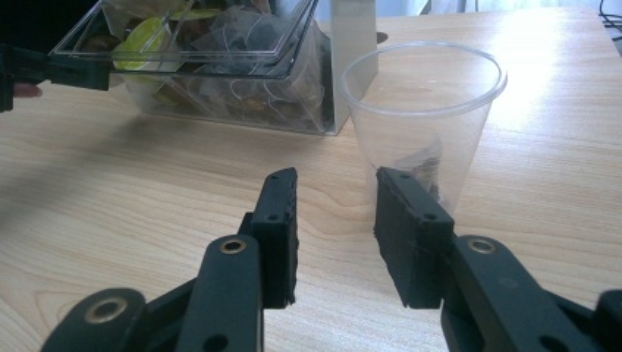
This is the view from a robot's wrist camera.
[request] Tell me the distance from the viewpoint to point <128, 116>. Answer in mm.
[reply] 386 millimeters
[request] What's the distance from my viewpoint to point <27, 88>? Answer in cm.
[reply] 25.8 centimeters
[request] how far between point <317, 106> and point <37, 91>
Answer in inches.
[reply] 9.3 inches
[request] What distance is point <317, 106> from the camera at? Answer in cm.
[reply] 25.6 centimeters
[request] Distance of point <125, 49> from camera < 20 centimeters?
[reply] no
